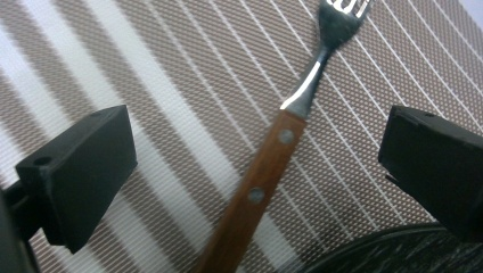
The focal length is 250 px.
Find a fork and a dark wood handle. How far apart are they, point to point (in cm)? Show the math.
Fork: pixel (341, 19), depth ≈ 12.2 cm
Dark wood handle: pixel (220, 258), depth ≈ 10.1 cm
Offset across the image ≈ 12.3 cm
Depth offset = 12.2 - 10.1 = 2.1 cm
Total distance = sqrt(offset across the image^2 + depth offset^2) = sqrt(12.3^2 + 2.1^2) = 12.5 cm
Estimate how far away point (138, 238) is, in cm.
10.4
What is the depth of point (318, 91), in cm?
11.9
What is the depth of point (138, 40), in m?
0.11
